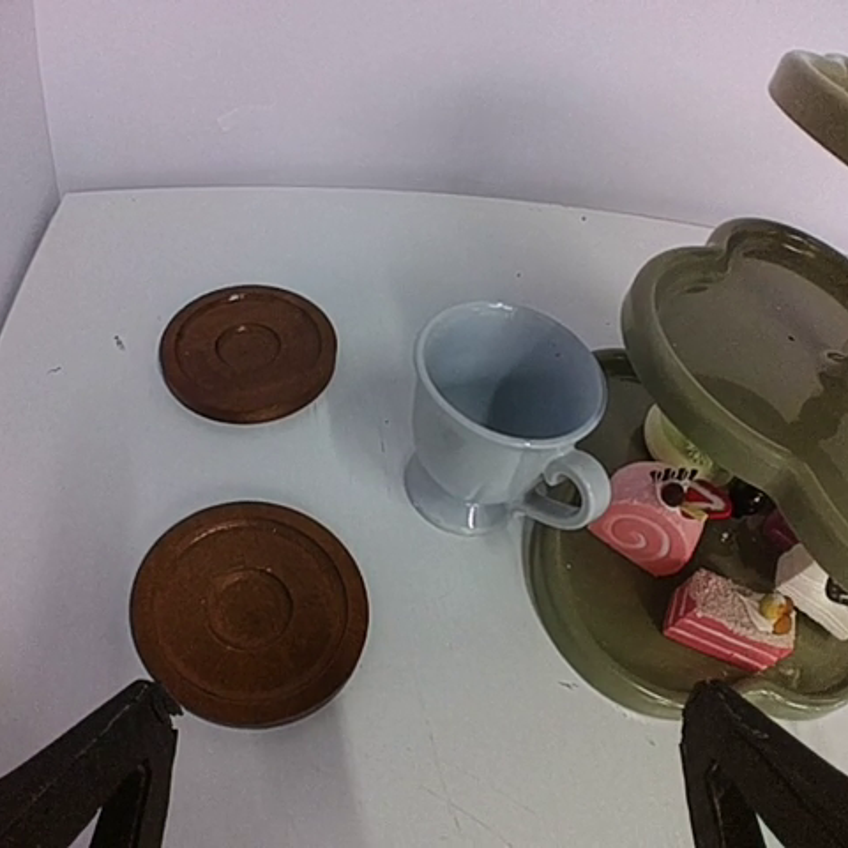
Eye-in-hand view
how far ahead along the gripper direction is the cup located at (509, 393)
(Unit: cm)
22.2 centimeters

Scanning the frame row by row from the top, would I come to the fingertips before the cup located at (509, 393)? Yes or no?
No

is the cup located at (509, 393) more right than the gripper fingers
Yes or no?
Yes

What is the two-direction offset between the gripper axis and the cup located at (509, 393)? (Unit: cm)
4.0 centimeters right / 3.6 centimeters down

